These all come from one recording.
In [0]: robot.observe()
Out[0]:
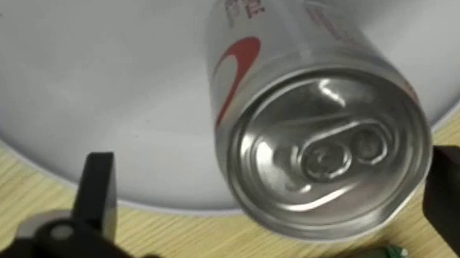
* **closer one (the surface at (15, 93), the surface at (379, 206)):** the surface at (379, 206)
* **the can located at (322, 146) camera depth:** 15 centimeters
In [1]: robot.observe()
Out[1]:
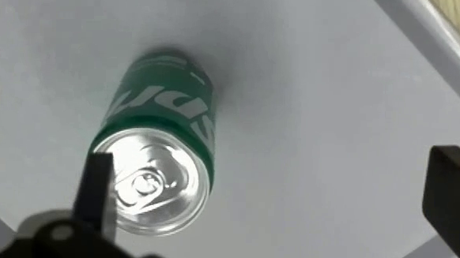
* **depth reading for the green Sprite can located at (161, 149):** 24 centimeters
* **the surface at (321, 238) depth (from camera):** 38 centimeters
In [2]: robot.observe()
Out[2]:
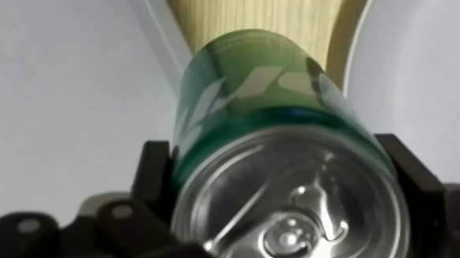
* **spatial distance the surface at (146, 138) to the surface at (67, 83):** 5 centimeters
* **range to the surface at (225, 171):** 14 centimeters
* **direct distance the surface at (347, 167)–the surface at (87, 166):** 22 centimeters
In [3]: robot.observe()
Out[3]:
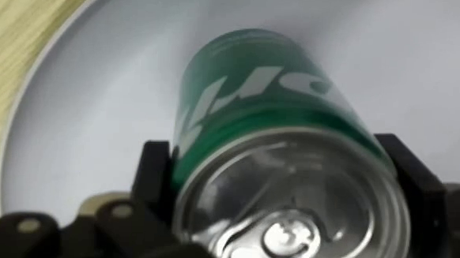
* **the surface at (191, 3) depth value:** 22 centimeters
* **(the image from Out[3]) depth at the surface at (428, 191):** 14 centimeters
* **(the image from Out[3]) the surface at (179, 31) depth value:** 23 centimeters
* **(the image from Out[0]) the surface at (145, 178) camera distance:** 27 centimeters
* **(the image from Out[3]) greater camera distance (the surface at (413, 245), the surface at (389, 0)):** the surface at (389, 0)
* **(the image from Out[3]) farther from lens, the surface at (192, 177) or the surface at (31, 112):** the surface at (31, 112)
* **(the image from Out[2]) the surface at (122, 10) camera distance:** 30 centimeters
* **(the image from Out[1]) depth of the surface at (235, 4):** 32 centimeters
